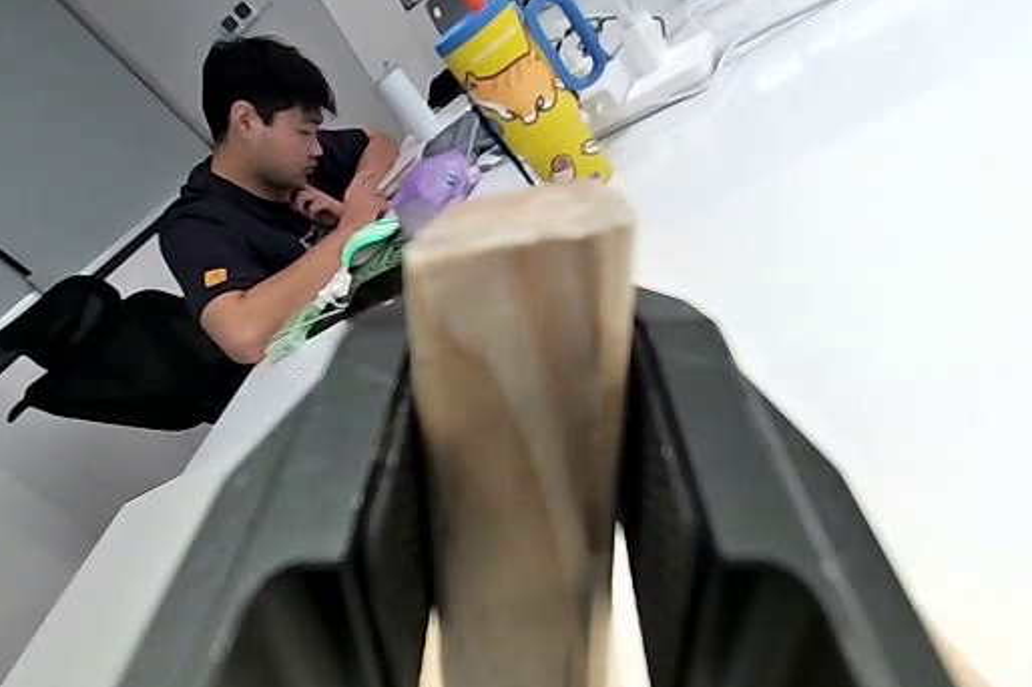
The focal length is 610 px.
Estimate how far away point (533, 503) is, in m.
0.070
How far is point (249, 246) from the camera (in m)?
1.082
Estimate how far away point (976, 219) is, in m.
0.305
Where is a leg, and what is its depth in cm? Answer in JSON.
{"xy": [519, 432], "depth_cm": 6.7}
